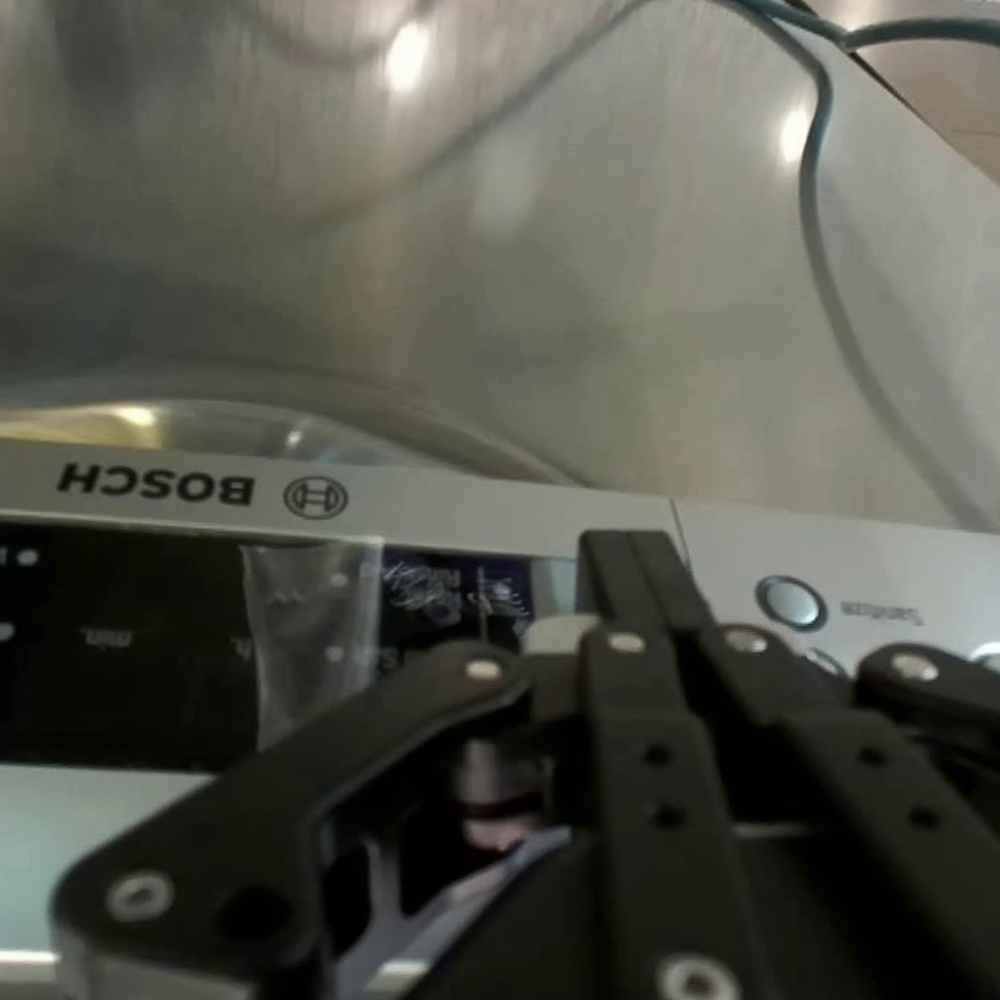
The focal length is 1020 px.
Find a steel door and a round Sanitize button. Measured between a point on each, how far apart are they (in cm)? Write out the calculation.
Steel door: at (402, 292), depth ≈ 29.7 cm
Round Sanitize button: at (790, 600), depth ≈ 18.7 cm
Gap across the image ≈ 10.9 cm
Depth gap = 29.7 − 18.7 = 11.0 cm
Total distance = √(gap across the image² + depth gap²) = √(10.9² + 11.0²) = 15.5 cm
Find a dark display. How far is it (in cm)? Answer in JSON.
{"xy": [96, 653], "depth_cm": 16.0}
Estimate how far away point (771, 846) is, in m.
0.095
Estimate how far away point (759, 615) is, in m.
0.183
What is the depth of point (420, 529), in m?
0.185
